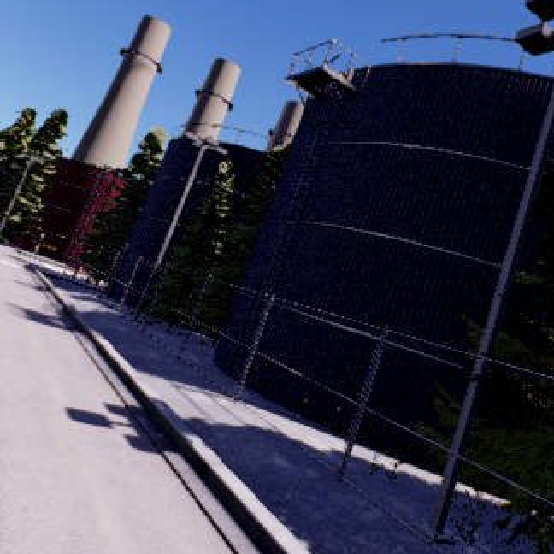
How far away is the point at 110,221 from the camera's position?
46.5 meters

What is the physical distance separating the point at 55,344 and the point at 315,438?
297 inches

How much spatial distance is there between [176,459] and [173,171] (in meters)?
31.2

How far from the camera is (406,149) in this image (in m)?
17.4

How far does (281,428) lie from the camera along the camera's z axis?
46.8 ft

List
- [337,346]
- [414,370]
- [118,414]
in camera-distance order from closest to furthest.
[118,414], [414,370], [337,346]

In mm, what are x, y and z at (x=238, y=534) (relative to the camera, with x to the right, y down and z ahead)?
(-455, 3135, 7092)

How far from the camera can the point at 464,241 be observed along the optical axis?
1603 cm

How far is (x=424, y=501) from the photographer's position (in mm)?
11827

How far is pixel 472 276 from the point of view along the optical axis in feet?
51.9

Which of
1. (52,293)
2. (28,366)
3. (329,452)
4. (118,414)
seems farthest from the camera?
(52,293)

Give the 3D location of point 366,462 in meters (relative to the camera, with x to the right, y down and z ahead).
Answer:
(2.22, 4.47, 13.74)

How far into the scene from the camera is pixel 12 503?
6.09 m

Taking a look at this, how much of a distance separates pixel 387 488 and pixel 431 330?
17.7 feet

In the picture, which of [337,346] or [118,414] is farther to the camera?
[337,346]

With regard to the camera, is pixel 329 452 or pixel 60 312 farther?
pixel 60 312

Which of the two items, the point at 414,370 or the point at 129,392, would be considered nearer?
the point at 129,392

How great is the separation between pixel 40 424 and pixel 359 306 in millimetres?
10340

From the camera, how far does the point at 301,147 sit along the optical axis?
21.7m

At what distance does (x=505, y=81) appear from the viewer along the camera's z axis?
16415mm

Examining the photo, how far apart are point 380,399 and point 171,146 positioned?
29250 millimetres

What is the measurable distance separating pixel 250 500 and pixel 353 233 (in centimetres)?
1129

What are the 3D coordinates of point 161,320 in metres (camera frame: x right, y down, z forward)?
(-7.08, 2.55, 34.64)
